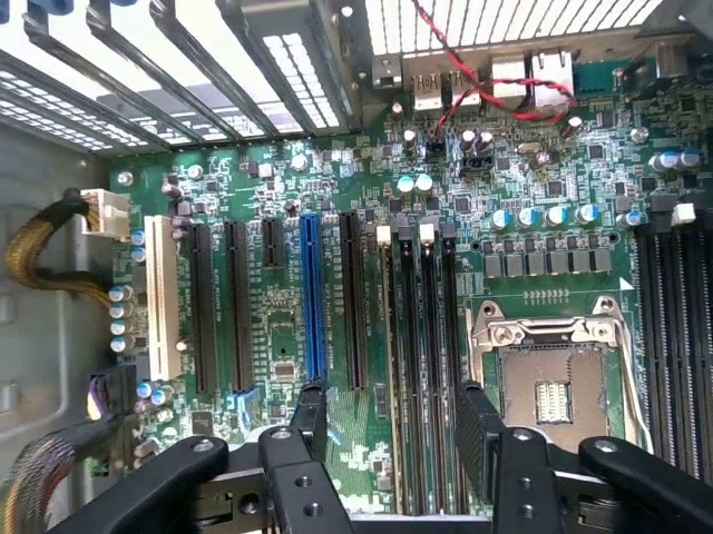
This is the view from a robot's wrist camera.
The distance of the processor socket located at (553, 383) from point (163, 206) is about 224 mm.
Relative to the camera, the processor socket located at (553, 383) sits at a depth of 213 mm.
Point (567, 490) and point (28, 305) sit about 224 mm from each other.
